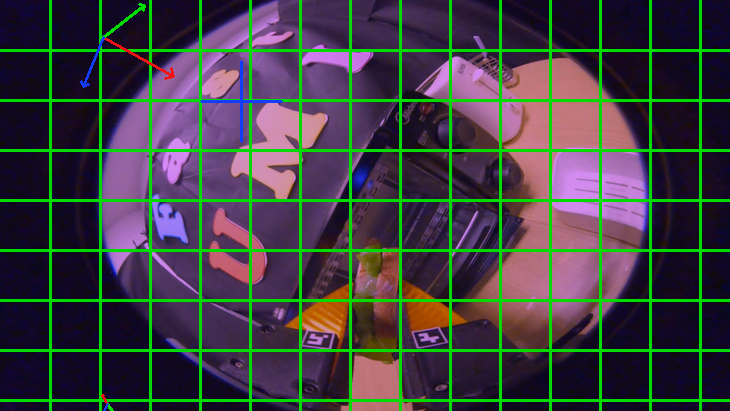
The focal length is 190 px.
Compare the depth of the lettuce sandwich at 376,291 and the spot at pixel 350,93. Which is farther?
the spot at pixel 350,93

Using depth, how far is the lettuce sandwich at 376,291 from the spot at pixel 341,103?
61.6 cm

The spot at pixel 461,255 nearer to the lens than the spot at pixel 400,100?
no

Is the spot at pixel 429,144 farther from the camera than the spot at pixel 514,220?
no

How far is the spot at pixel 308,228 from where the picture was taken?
57.6 cm

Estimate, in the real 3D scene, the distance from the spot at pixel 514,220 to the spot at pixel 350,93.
61.3 cm

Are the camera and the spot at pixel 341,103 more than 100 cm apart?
no

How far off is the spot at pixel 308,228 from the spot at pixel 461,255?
49.1 cm

